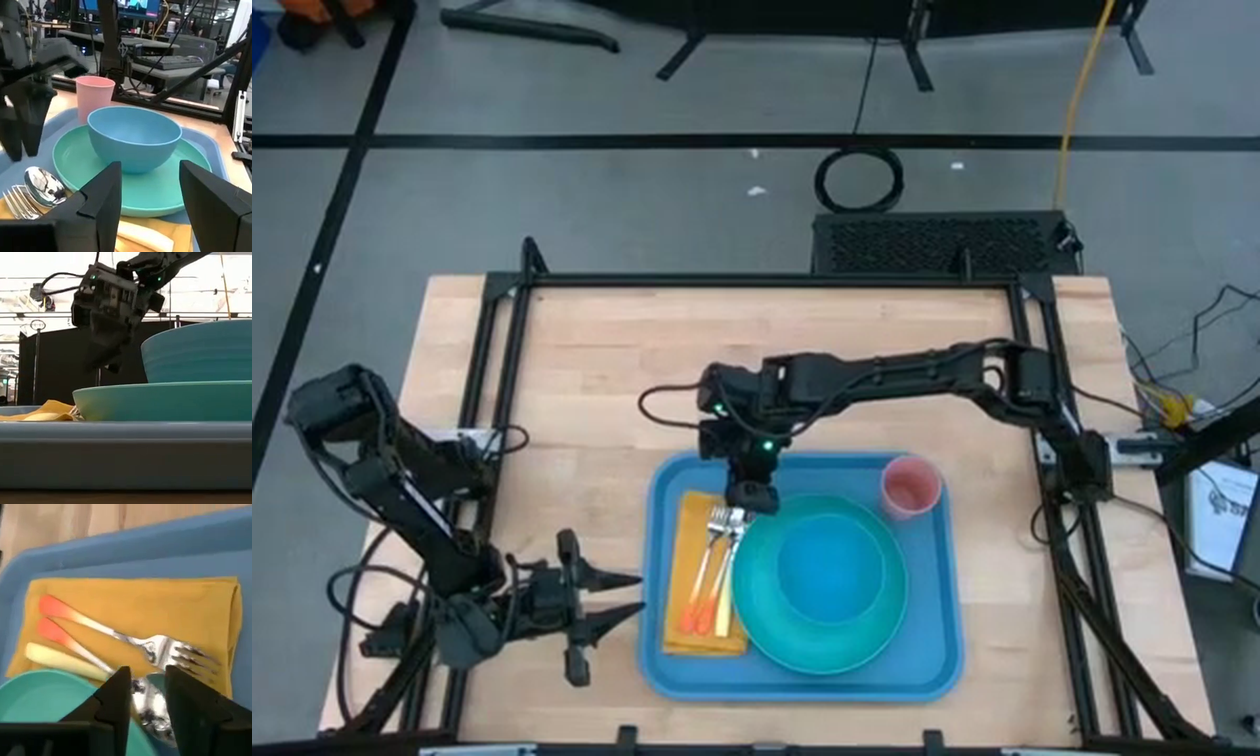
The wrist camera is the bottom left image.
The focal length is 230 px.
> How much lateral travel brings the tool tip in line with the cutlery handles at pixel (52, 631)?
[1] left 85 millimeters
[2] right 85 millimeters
1
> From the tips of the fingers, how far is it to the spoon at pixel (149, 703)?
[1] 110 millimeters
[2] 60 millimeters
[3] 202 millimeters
2
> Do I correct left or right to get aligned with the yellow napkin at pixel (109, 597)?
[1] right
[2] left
2
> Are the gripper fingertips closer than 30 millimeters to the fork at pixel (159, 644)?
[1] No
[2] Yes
1
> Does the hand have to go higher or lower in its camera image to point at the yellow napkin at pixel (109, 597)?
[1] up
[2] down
1
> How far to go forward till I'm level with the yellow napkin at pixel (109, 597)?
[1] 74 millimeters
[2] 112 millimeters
2
